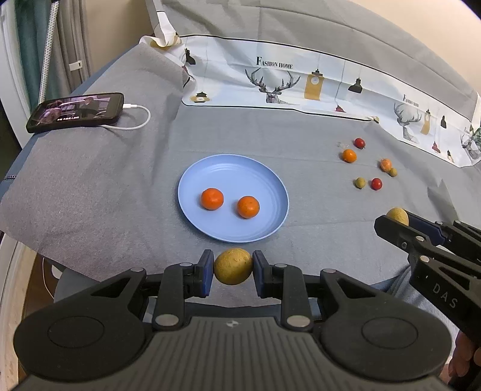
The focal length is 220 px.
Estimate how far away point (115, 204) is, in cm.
25.7
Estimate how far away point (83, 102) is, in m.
0.27
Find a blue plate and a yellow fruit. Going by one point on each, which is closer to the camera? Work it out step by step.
Blue plate: at (237, 175), depth: about 44.1 cm
Yellow fruit: at (233, 266), depth: about 12.8 cm
Comparison: 12.8 < 44.1
Closer to the camera: yellow fruit
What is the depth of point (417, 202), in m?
0.49
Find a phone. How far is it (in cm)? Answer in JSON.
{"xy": [96, 109], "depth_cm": 26.5}
